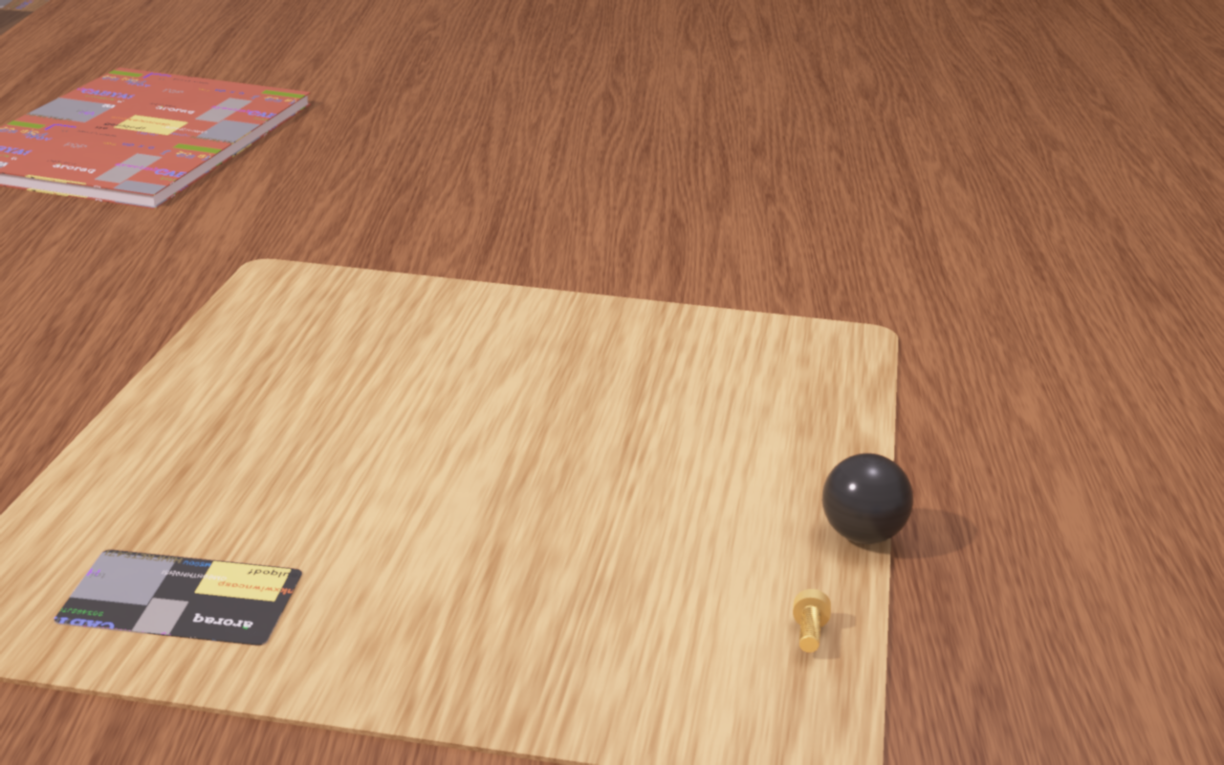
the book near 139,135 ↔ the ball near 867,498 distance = 66 centimeters
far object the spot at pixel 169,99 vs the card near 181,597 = The spot at pixel 169,99
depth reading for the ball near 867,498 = 71 centimeters
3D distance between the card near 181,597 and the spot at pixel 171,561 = 3 centimeters
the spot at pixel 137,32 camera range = 141 centimeters
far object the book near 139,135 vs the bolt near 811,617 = The book
